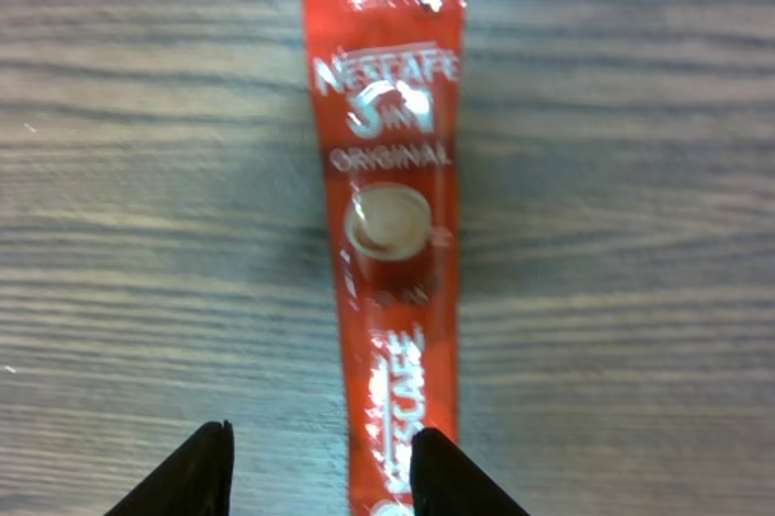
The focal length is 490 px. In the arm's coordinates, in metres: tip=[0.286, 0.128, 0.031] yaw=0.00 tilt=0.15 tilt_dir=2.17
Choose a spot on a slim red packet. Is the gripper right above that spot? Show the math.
Slim red packet: pixel (382, 43)
Spot straight below the gripper: (335, 357)
Offset right in the picture: about 0.010 m
Offset up in the picture: about 0.078 m
Picture right, in the arm's axes = (cos(yaw), sin(yaw)) = (cos(0.00), sin(0.00)) = (1.000, 0.000)
Picture up, in the arm's axes = (-sin(yaw), cos(yaw)) = (0.000, 1.000)
Move = offset right * picture right + offset up * picture up = 0.010 * (1.000, 0.000) + 0.078 * (0.000, 1.000) = (0.010, 0.078) m
Target = tip + move = (0.286, 0.128) + (0.010, 0.078) = (0.296, 0.206) m
Distance to move = sqrt(0.010^2 + 0.078^2) = 0.079 m
Lined up (within 0.02 m)? 0.079 >= 0.02, so no
